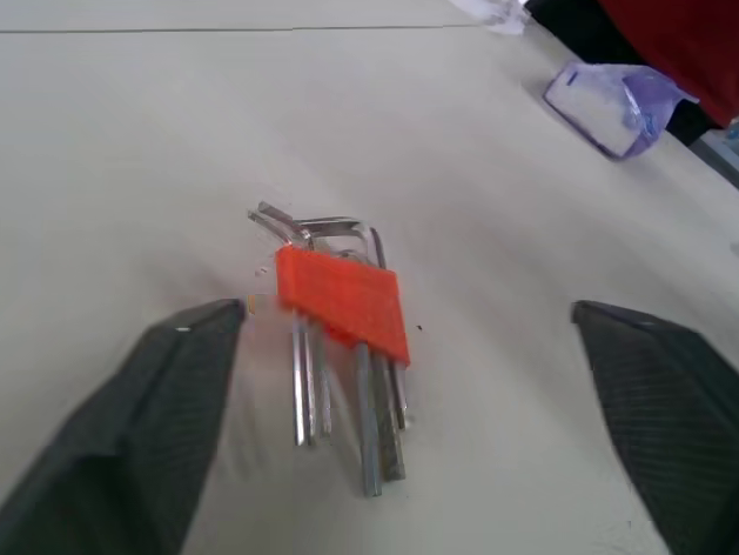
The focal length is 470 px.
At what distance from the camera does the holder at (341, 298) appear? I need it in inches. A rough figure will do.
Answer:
Looks like 5 inches.
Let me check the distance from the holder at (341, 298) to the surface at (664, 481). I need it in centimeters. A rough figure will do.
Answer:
Roughly 7 centimeters.
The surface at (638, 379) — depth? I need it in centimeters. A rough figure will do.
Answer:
8 centimeters from the camera.
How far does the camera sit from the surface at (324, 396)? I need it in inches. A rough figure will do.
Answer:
It's about 4 inches away.
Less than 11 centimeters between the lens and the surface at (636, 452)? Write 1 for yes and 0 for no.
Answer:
1
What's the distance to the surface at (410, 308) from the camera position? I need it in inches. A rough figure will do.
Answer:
Its depth is about 6 inches.
